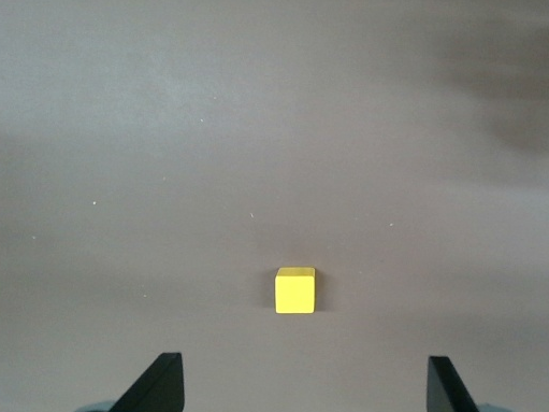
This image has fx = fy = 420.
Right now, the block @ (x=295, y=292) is 36.8 centimetres from the gripper tips.
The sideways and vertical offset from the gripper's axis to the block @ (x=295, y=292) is 3.8 centimetres left and 8.0 centimetres down.
